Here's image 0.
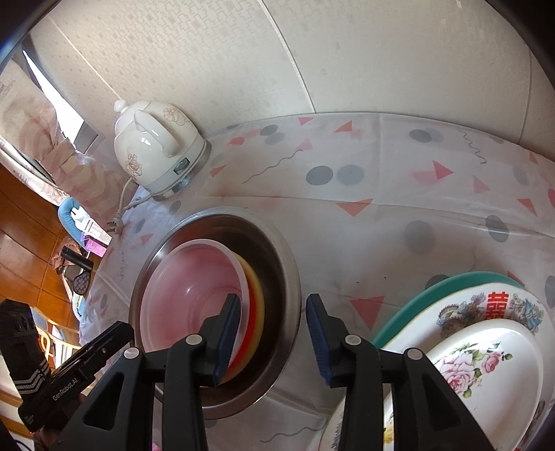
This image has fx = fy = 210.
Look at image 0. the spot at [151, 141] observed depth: 258 mm
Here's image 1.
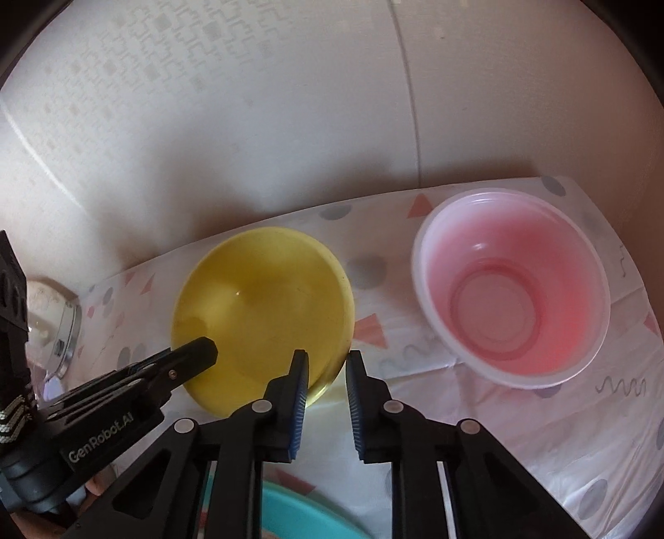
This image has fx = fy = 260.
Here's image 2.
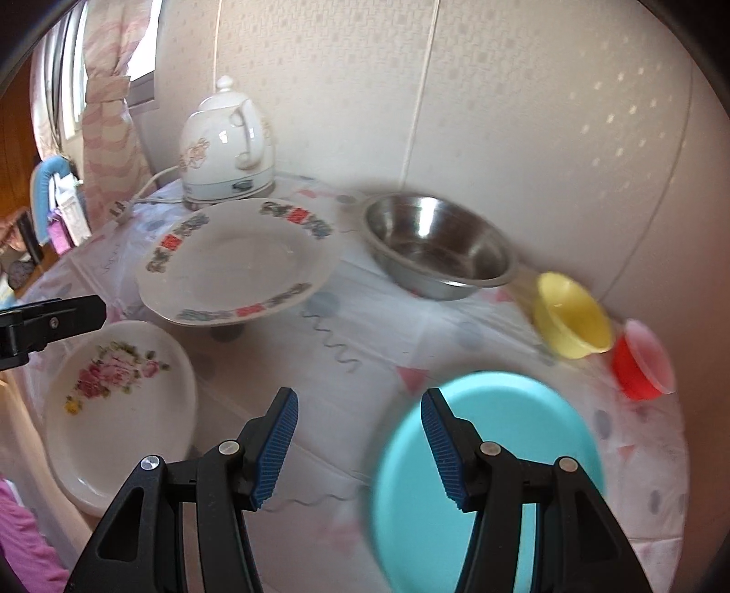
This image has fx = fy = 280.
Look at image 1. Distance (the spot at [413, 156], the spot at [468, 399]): 223 mm
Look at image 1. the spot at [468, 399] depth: 118 mm
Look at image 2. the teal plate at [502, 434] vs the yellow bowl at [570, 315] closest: the teal plate
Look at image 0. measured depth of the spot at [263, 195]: 240 mm
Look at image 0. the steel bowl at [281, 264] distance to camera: 135 mm
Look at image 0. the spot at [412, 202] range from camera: 164 mm
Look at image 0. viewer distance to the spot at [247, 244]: 160 mm
